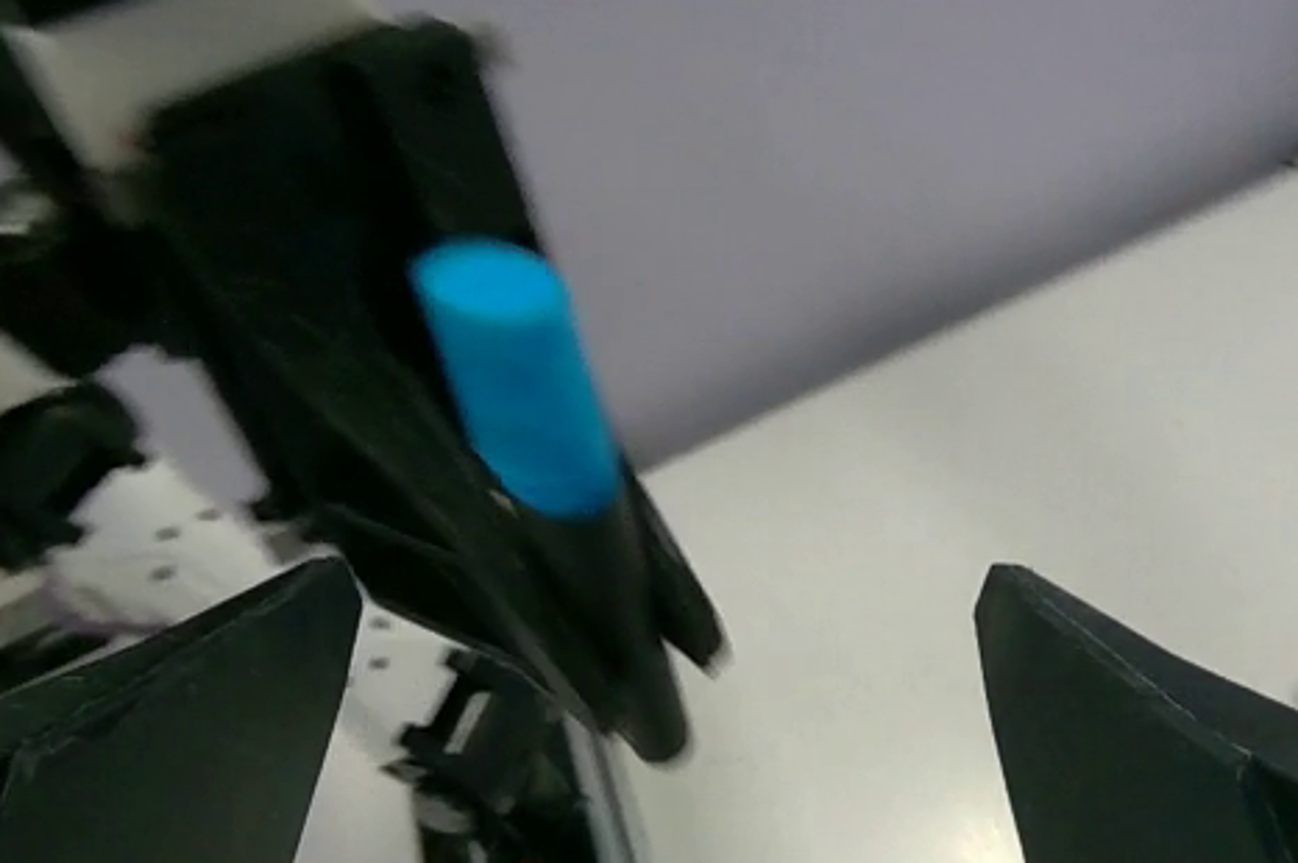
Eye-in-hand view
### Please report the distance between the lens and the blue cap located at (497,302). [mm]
143 mm

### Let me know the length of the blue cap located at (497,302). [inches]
1.7 in

